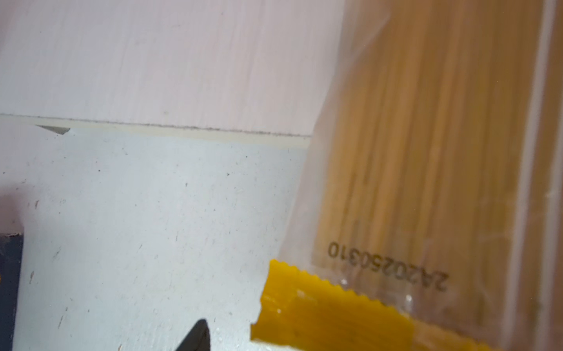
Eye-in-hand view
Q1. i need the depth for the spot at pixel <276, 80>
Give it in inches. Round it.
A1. 5

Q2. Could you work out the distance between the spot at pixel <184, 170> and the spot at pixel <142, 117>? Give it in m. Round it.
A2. 0.07

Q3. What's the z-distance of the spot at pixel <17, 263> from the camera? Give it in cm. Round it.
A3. 24

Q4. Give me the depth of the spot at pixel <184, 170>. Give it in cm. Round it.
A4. 20

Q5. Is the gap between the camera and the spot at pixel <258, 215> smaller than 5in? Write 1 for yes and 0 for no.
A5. 0

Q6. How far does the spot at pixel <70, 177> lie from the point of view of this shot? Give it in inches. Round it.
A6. 10

